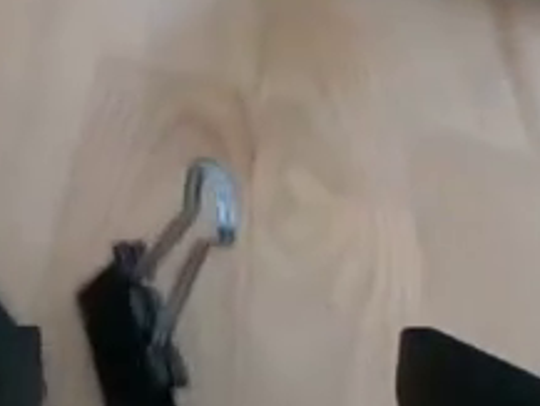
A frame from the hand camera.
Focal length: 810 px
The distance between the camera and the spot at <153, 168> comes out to twenty centimetres.
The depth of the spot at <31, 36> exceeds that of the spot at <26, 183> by three centimetres.
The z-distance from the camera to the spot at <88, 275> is seventeen centimetres.
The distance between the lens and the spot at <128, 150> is twenty centimetres.
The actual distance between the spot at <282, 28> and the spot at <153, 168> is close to eight centimetres.
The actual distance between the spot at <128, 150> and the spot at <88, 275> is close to four centimetres.
